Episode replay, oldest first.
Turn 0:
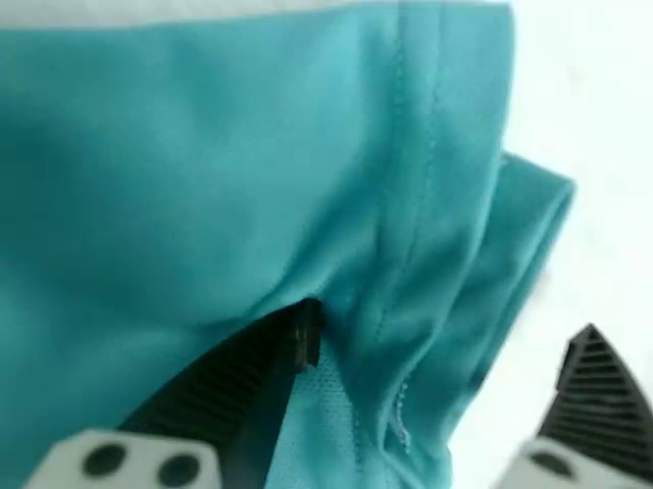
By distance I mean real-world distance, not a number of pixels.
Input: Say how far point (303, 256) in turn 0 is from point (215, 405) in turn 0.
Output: Roughly 4.7 centimeters.
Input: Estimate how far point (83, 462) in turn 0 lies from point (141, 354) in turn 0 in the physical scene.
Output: Estimated: 5.4 centimeters.
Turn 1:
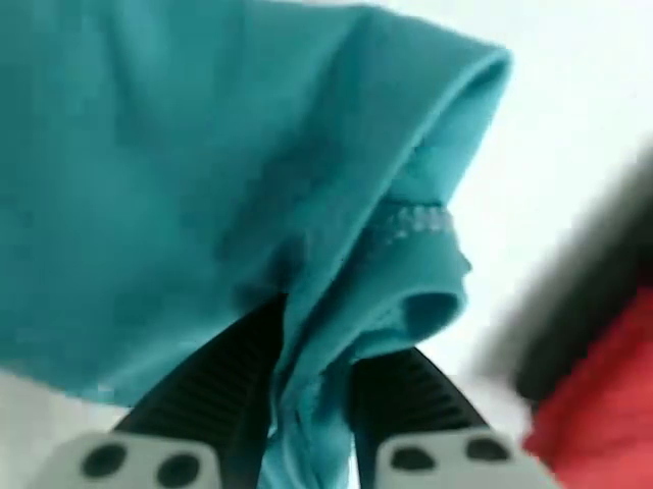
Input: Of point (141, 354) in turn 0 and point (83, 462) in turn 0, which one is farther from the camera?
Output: Probably point (141, 354) in turn 0.
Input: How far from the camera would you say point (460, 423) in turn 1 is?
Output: Looks like 8.4 centimeters.
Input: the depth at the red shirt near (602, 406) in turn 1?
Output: Maybe 14.5 centimeters.
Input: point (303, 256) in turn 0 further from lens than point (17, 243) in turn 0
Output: yes
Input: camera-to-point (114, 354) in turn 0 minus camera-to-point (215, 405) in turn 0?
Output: It's 3.2 centimeters deeper.
